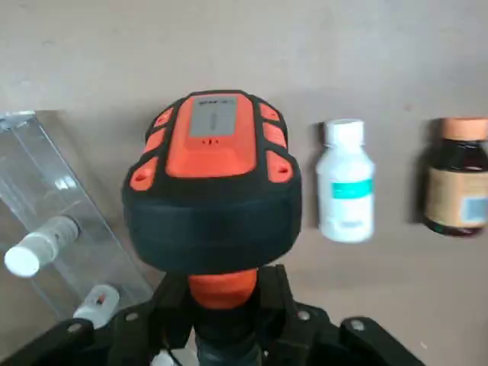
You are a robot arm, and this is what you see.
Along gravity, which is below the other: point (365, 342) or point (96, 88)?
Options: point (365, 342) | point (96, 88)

point (96, 88)

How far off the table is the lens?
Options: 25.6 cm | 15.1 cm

25.6 cm

